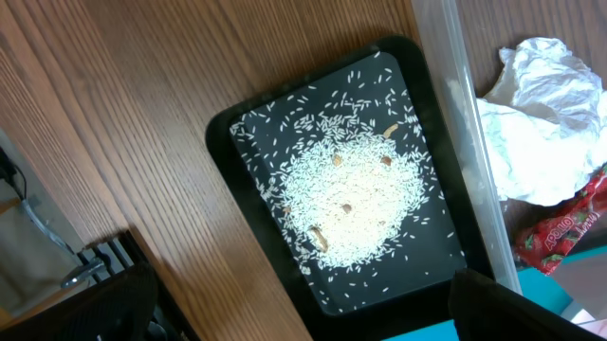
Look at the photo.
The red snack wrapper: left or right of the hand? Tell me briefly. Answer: Right, I think.
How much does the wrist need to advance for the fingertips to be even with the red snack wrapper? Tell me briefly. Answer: 152 mm.
